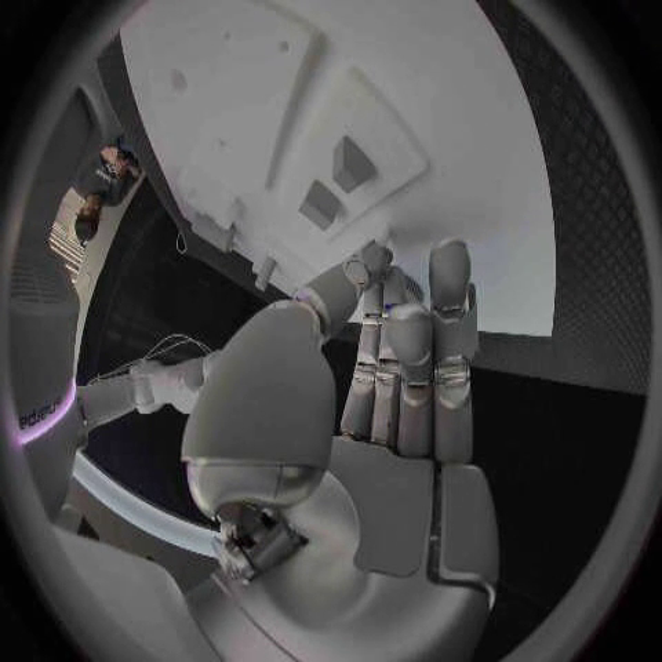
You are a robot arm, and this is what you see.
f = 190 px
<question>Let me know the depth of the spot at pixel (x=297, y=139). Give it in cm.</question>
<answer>Approximately 9.1 cm</answer>
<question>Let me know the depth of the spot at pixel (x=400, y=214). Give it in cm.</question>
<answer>Approximately 10.8 cm</answer>
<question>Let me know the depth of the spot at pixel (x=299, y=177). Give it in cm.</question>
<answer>Approximately 11.0 cm</answer>
